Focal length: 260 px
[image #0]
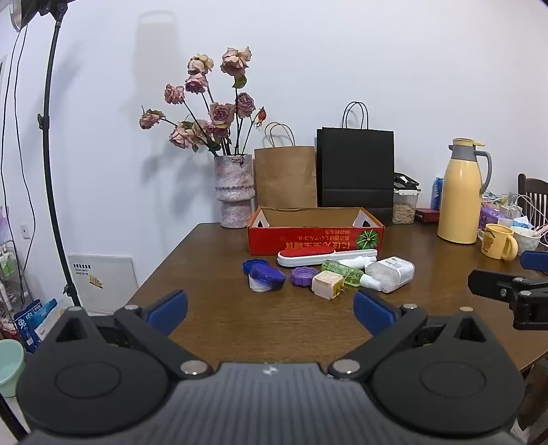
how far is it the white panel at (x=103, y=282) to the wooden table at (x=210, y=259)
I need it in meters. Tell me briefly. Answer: My estimate is 0.818 m.
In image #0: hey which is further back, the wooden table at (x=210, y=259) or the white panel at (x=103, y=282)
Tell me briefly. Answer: I'd go with the white panel.
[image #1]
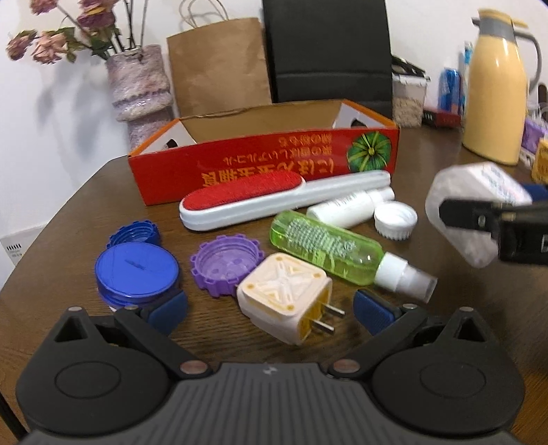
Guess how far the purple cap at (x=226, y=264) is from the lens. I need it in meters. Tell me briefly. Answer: The camera is 0.185 m from the purple cap at (x=226, y=264).
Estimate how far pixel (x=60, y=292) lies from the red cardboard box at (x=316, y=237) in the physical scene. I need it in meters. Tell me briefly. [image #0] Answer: Roughly 1.439 m.
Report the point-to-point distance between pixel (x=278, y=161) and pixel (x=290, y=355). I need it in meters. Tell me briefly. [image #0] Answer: It comes to 0.678 m.
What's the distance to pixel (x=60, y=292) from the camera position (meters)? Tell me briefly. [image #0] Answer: Somewhere near 1.072 m.
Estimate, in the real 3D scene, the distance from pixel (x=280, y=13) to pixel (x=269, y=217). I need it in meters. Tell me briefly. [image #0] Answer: Roughly 0.791 m.
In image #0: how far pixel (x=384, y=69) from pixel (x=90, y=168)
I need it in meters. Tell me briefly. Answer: approx 1.279 m
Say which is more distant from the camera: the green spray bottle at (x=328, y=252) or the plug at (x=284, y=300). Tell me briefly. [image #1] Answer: Looks like the green spray bottle.
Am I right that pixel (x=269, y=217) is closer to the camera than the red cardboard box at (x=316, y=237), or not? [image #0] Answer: No.
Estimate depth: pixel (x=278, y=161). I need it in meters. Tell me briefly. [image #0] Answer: Roughly 0.865 m.
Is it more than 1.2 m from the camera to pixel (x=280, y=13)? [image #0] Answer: No.
